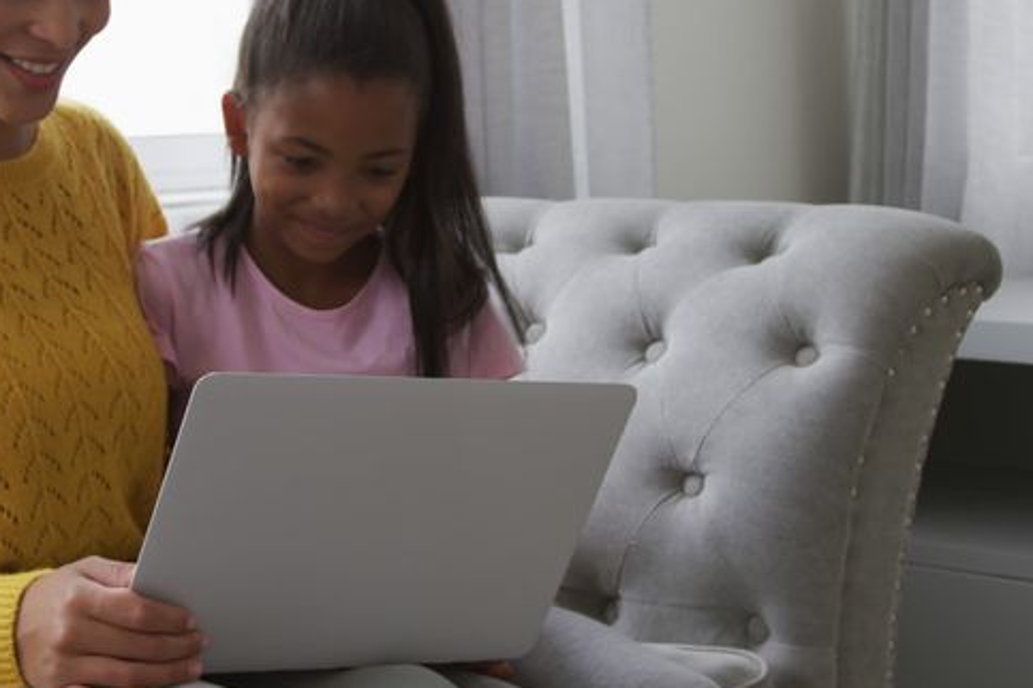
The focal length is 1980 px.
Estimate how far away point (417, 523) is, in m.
1.18
